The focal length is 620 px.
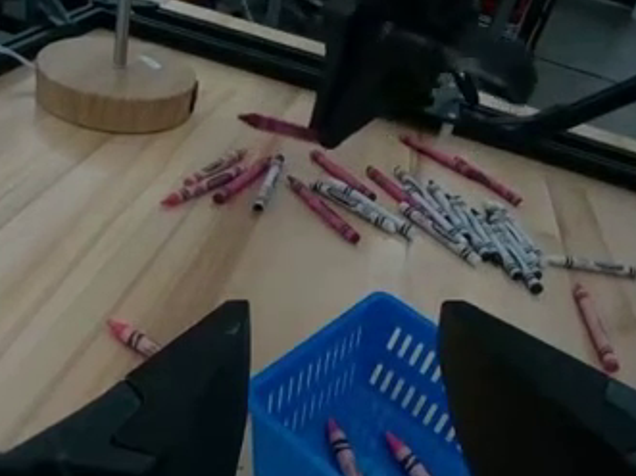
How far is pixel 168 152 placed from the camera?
1.685 ft

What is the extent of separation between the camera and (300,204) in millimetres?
496

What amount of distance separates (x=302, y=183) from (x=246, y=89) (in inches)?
7.49

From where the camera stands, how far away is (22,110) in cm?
51.1

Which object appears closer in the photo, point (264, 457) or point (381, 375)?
point (264, 457)

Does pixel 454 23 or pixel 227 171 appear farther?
pixel 227 171

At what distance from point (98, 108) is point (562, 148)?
0.491 meters

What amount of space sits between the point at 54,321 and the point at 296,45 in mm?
547

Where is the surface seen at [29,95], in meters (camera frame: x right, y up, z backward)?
(-0.254, 0.126, -0.536)

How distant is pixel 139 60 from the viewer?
570mm

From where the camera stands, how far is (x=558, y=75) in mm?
3700

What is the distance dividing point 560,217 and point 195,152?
34.4 centimetres

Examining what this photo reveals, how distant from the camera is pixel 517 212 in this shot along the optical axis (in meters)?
0.583

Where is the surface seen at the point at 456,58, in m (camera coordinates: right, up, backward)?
(0.073, 0.095, -0.330)

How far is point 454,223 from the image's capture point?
522mm

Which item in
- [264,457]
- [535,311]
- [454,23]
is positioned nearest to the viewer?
[264,457]

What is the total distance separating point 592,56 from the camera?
414.0cm

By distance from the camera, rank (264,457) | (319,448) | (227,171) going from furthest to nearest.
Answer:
(227,171)
(319,448)
(264,457)

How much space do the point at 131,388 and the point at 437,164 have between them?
0.578 metres

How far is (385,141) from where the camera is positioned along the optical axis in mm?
644

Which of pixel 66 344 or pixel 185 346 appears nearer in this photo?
pixel 185 346

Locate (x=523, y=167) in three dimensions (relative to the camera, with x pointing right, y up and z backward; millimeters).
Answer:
(221, 76, -676)

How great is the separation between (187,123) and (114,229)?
7.24 inches
